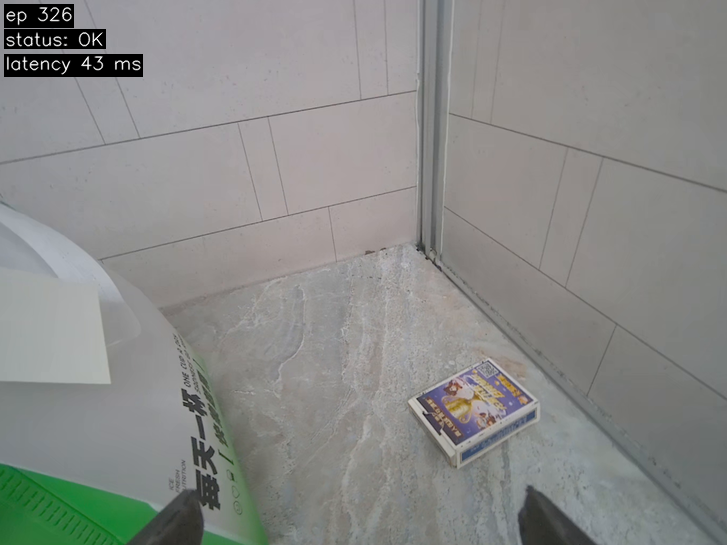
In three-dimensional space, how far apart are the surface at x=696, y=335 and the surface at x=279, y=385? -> ~337 millimetres
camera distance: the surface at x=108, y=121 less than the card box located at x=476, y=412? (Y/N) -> N
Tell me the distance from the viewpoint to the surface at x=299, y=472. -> ~283 millimetres
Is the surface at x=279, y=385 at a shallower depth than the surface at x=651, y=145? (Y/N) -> N
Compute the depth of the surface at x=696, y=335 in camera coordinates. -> ~235 millimetres
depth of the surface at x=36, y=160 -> ~396 millimetres
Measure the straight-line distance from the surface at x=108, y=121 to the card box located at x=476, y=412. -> ~475 millimetres
